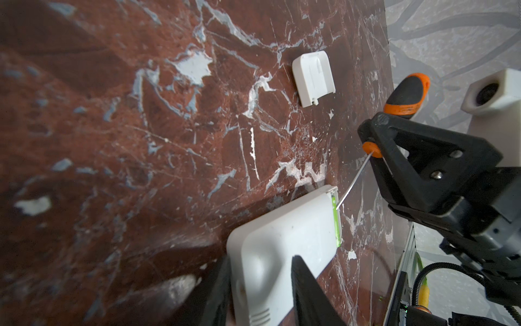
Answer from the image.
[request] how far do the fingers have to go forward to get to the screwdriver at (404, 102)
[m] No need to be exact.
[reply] 0.10 m
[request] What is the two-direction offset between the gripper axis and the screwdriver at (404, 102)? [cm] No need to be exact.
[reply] 13 cm right, 6 cm up
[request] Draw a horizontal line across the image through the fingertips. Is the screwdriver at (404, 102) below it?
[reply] no
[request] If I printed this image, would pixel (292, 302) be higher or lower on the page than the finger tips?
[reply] lower
